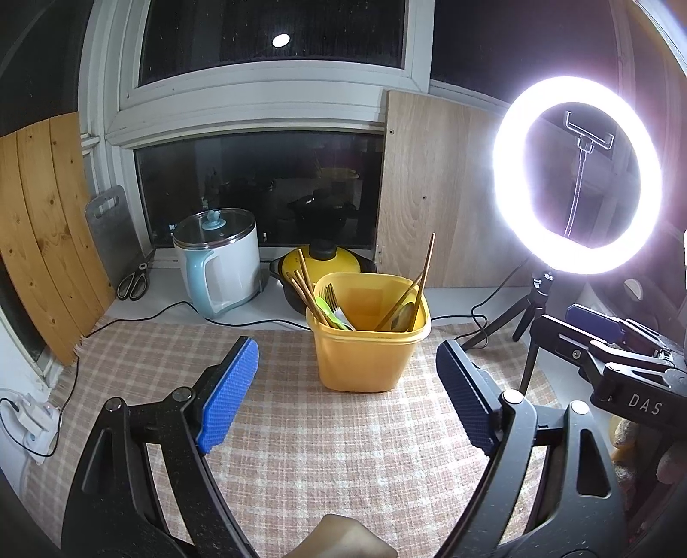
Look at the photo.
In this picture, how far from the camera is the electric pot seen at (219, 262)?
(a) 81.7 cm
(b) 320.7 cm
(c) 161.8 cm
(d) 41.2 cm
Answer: d
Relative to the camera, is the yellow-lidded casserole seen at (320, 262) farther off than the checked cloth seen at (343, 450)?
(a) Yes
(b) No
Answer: a
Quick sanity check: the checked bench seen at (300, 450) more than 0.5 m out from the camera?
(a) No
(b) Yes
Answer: a
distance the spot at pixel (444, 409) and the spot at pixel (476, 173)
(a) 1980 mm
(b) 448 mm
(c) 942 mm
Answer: b
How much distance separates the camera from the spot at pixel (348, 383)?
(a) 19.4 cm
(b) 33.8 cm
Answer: b
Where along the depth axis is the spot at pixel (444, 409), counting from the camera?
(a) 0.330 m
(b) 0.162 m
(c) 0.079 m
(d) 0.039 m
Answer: a
